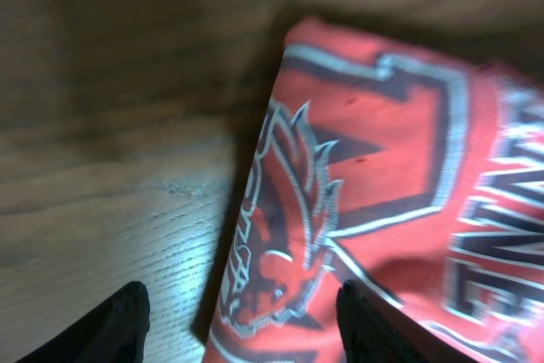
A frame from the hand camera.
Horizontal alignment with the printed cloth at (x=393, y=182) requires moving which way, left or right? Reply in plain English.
Right, that's it.
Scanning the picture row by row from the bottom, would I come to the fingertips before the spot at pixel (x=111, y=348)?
No.
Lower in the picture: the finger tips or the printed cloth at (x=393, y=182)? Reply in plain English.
In the picture, the finger tips appear lower than the printed cloth at (x=393, y=182).
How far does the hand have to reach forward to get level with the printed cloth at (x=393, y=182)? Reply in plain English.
The printed cloth at (x=393, y=182) is 0.04 m ahead.
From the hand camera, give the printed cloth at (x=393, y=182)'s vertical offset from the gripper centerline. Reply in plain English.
Just 0.02 m up.
